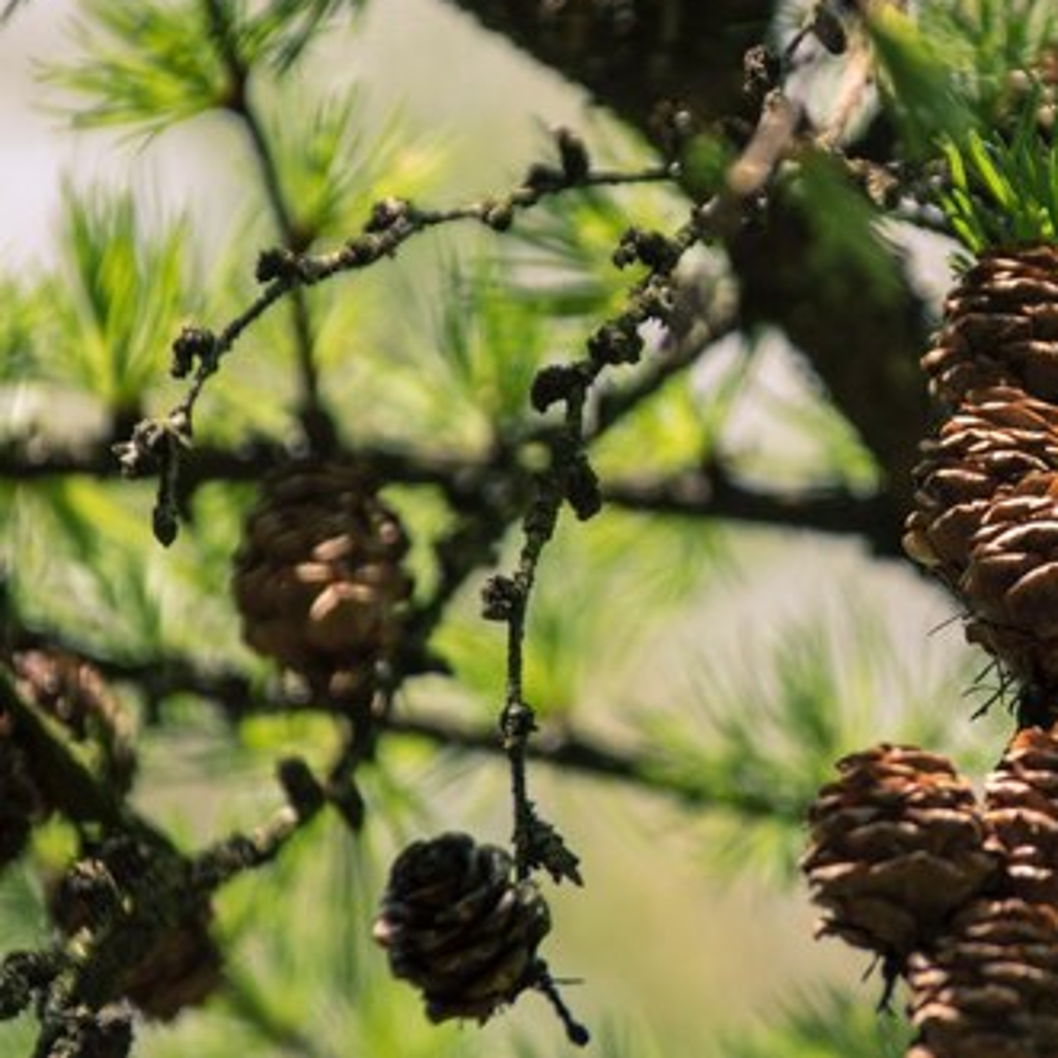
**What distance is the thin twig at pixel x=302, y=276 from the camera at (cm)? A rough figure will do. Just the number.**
60

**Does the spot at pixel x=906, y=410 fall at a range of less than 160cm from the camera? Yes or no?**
yes

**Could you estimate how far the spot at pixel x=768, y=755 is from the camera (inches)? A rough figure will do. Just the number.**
38

